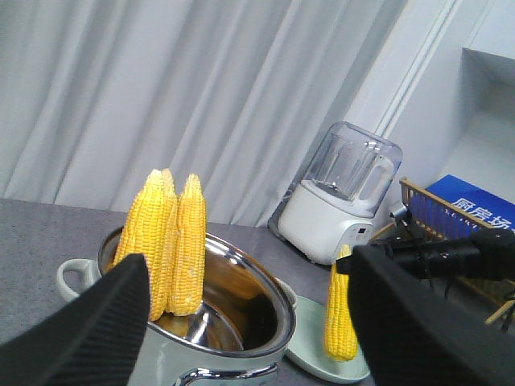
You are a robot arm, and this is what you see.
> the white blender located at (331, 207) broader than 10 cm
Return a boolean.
true
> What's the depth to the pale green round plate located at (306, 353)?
65.3 cm
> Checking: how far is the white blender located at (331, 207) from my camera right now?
100.0 cm
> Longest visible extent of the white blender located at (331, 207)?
36.5 cm
